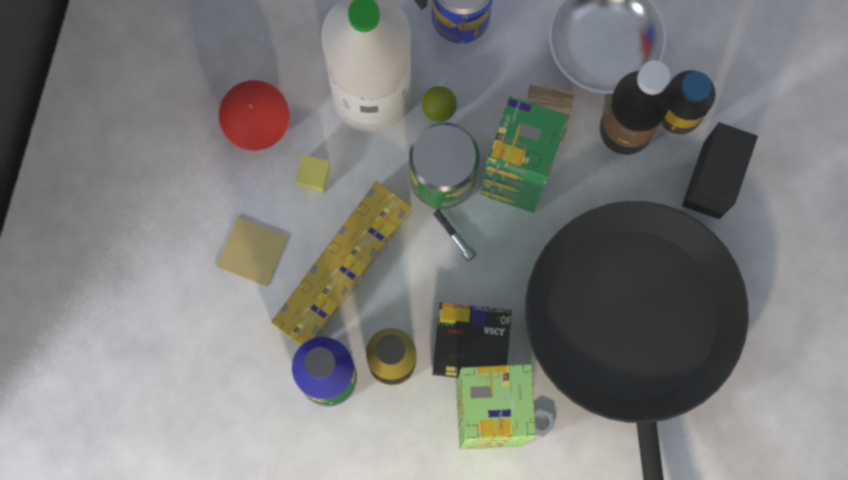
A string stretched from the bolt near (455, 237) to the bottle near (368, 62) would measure 0.29 meters.
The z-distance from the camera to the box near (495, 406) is 1.65 meters.
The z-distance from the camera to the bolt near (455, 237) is 1.89 meters.
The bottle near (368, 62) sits 1.67 meters from the camera.
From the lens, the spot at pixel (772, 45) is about 1.94 meters away.
